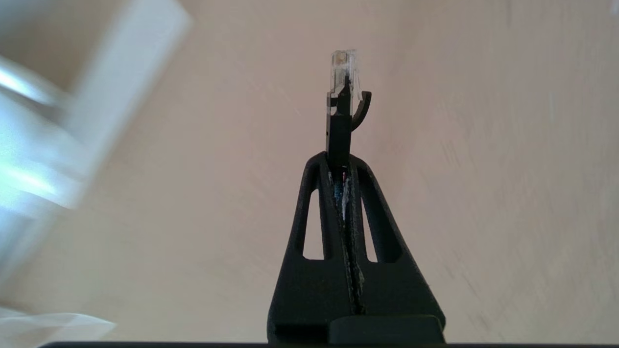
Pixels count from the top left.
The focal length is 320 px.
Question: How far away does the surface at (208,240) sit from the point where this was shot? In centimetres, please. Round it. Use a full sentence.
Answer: The surface at (208,240) has a depth from the camera of 21 cm.

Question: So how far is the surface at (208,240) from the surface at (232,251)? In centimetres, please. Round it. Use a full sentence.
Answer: Measured point to point, the surface at (208,240) and the surface at (232,251) are 2 cm apart.

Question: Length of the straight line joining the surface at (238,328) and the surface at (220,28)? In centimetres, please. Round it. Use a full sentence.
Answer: As the crow flies, the surface at (238,328) to the surface at (220,28) is 20 cm.

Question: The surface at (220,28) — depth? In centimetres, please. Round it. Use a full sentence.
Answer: Along the camera's viewing axis, the surface at (220,28) is 22 cm out.

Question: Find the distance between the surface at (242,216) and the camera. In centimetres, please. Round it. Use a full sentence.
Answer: The surface at (242,216) appears at a camera distance of 21 cm.

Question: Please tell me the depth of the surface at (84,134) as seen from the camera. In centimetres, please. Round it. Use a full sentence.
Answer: The estimated depth of the surface at (84,134) from the camera is 23 cm.

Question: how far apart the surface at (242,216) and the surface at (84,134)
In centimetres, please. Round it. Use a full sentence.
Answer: The Euclidean distance from the surface at (242,216) to the surface at (84,134) measures 13 cm.

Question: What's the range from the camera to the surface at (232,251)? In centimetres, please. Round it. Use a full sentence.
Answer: Seen from the camera, the surface at (232,251) lies at a depth of 21 cm.

